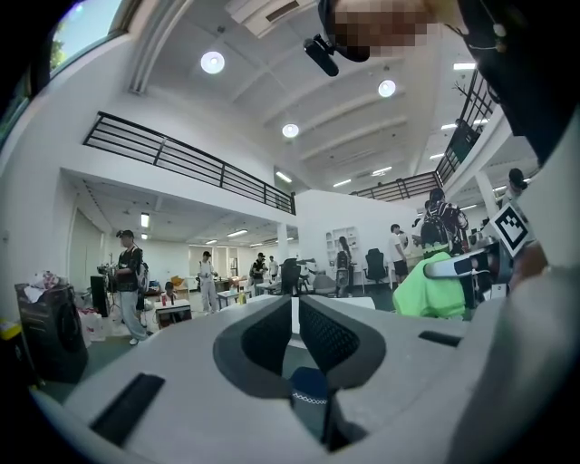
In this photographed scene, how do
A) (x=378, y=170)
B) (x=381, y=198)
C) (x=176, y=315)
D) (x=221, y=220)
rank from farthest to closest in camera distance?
(x=378, y=170) → (x=381, y=198) → (x=221, y=220) → (x=176, y=315)

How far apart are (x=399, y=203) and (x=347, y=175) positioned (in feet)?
12.408

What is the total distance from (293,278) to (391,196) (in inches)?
193.90

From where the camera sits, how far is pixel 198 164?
7.890ft

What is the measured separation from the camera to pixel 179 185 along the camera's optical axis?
1.947m

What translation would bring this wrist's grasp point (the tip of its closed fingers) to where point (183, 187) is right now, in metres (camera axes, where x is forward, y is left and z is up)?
(1.896, 1.935, 0.823)

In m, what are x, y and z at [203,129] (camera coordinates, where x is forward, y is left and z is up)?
(2.598, 2.204, 2.533)

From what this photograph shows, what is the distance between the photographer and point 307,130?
4.622 metres

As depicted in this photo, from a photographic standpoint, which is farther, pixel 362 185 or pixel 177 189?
pixel 362 185

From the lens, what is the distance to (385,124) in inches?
159.56

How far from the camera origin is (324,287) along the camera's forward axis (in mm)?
2319

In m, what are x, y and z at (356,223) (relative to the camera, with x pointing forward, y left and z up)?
(3.783, -1.906, 0.199)

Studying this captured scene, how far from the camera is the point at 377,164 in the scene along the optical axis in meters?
6.291

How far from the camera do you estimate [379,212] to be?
3552mm

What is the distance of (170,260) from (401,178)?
1016.8cm

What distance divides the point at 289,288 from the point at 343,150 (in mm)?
6221

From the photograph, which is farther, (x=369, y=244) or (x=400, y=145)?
(x=400, y=145)

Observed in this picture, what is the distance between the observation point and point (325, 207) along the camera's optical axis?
434.7 cm

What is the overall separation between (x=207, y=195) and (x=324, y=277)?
273.5 cm

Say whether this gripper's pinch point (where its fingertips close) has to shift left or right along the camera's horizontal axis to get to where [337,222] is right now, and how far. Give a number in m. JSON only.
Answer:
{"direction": "right", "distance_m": 1.401}

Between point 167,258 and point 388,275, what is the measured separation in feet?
26.149

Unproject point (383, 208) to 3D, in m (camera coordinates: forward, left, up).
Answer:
(3.515, -2.681, 0.621)

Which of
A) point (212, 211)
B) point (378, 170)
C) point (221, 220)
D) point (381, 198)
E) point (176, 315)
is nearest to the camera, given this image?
point (176, 315)

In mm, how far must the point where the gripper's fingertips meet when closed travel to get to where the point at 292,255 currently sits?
6230

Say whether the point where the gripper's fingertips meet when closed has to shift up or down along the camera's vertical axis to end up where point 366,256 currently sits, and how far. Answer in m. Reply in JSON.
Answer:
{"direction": "down", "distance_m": 0.662}

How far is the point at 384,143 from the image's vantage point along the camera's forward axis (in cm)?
492.9

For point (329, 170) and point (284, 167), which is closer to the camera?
point (284, 167)
